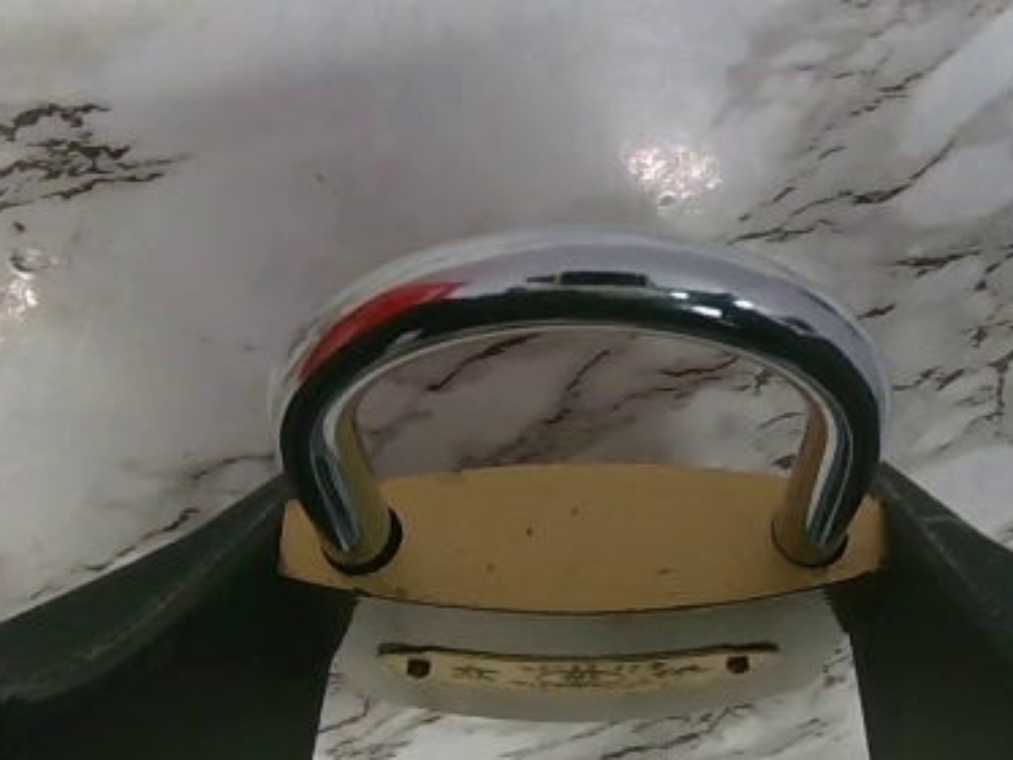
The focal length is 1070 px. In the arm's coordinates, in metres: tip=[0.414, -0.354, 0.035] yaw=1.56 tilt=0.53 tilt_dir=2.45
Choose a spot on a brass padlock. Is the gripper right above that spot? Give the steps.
Brass padlock: at (517, 590)
Going straight down, the gripper lands at: (597, 472)
Error right in the image: about -0.018 m
Error up in the image: about 0.007 m (as if seen from straight overhead; perspective puts the point's pixel below the landing spot)
Image right, in the arm's axes = (cos(yaw), sin(yaw)) = (cos(1.56), sin(1.56)) = (0.011, 1.000)
Image up, in the arm's axes = (-sin(yaw), cos(yaw)) = (-1.000, 0.011)
Move = error right * image right + error up * image up = -0.018 * (0.011, 1.000) + 0.007 * (-1.000, 0.011) = (-0.007, -0.018) m
Target = tip + move = (0.414, -0.354) + (-0.007, -0.018) = (0.407, -0.372) m
Distance to move = sqrt((-0.007)^2 + (-0.018)^2) = 0.019 m
Lined up (within 0.02 m)? 0.019 < 0.02, so yes
